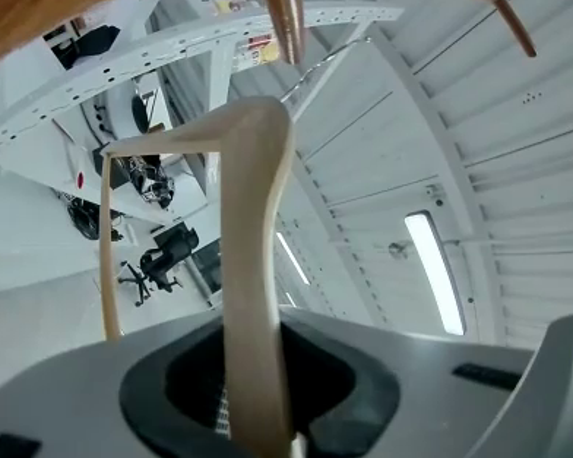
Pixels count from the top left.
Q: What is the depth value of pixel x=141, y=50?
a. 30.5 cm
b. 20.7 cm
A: b.
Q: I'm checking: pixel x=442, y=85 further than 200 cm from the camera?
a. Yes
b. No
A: b.
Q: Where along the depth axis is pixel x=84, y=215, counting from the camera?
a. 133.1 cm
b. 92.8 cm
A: b.
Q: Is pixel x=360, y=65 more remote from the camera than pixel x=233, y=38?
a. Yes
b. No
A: a.
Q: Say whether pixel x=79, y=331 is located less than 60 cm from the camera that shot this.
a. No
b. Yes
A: a.
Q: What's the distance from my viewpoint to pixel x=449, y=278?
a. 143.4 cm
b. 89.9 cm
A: a.
